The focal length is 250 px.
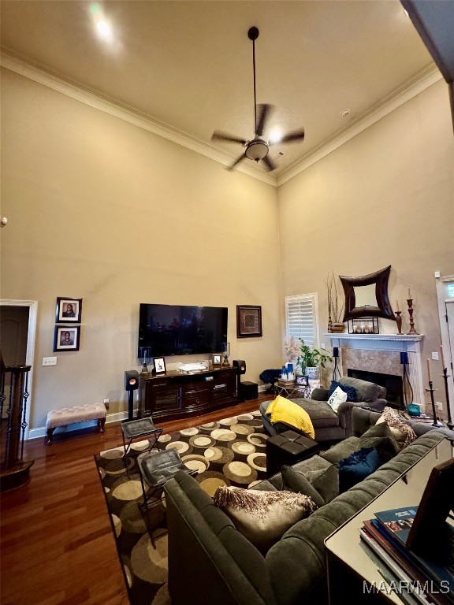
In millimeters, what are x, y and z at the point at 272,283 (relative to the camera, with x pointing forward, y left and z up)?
(7004, -1286, 548)

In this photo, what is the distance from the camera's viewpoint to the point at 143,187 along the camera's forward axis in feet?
17.0

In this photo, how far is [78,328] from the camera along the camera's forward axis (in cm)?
429

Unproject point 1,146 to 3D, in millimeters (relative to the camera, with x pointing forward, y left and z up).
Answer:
(3922, 3589, 2487)

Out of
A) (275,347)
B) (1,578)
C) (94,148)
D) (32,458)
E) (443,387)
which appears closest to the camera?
(1,578)

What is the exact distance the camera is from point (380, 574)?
0.77m

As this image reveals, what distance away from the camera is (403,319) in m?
4.52

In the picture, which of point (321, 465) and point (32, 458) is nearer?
point (321, 465)

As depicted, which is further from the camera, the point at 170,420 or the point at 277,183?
the point at 277,183

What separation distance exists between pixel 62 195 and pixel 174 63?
9.74 feet

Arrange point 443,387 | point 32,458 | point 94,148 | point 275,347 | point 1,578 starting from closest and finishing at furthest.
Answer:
point 1,578 < point 32,458 < point 443,387 < point 94,148 < point 275,347

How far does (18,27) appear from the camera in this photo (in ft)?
12.2

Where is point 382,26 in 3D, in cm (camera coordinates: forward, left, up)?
(375, -236, 419)

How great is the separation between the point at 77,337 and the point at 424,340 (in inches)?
235

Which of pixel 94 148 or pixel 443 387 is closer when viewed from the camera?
pixel 443 387

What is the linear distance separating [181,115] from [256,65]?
179 cm

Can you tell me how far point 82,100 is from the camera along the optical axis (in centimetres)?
468

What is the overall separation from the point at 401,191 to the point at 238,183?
3.74 meters

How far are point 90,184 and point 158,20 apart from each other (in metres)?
2.68

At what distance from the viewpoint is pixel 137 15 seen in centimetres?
356

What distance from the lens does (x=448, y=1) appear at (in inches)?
26.2

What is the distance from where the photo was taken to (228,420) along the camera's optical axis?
4.43 metres

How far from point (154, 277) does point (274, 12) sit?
14.9 ft
